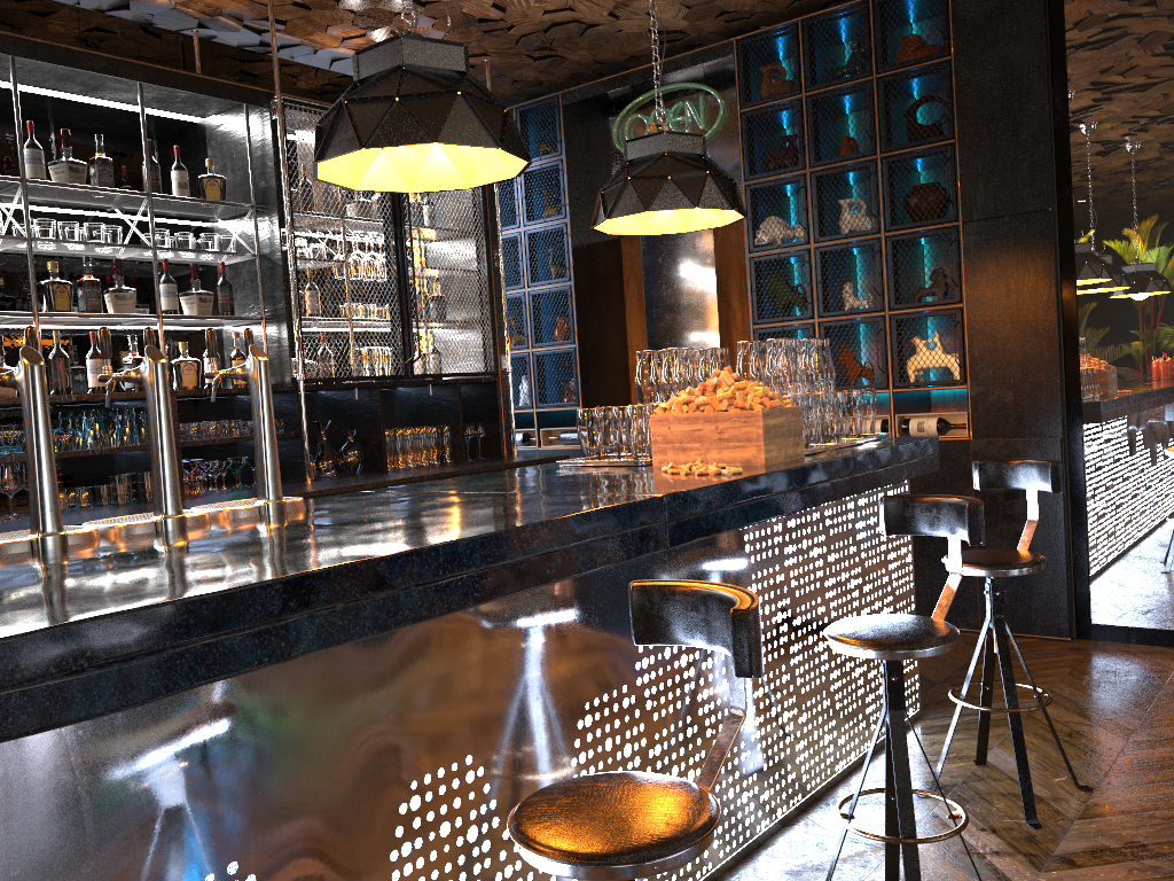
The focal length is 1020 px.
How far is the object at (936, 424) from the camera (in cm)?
561.9
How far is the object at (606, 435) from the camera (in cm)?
395.2
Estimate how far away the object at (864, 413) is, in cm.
421.5
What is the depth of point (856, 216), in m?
5.855
